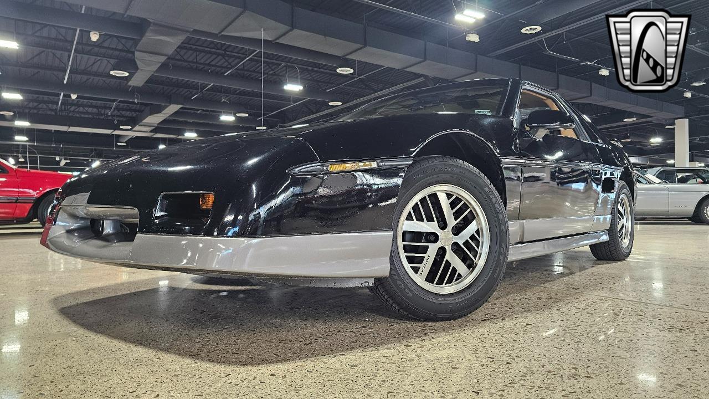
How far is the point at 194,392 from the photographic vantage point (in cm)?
116

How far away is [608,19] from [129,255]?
9310mm

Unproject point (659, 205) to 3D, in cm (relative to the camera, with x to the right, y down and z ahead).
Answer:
(626, 12, 927)

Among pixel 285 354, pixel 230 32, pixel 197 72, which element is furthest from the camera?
pixel 197 72

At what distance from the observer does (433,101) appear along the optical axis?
264cm

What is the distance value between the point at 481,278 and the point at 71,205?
6.02 ft

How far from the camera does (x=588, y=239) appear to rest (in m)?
2.99

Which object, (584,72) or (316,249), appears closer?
(316,249)

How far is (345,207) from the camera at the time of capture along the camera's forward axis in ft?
5.31

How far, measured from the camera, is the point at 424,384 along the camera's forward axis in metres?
1.21

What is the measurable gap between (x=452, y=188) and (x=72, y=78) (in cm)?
1759

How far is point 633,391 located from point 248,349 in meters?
1.11

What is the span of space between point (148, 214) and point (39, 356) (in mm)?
556

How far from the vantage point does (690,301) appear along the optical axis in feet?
7.02

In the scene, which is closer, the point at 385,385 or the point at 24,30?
the point at 385,385

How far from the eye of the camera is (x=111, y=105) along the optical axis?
20375mm

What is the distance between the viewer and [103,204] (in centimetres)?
186

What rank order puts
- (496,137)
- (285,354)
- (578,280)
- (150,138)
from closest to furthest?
1. (285,354)
2. (496,137)
3. (578,280)
4. (150,138)

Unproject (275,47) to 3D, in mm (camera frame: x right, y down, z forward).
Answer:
(-1846, -3532, 10492)

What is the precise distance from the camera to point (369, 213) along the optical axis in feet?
5.43

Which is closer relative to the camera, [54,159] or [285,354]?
[285,354]

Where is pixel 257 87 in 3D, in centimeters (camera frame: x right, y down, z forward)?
(-311, -359, 1444)

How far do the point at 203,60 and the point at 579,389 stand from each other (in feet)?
46.9
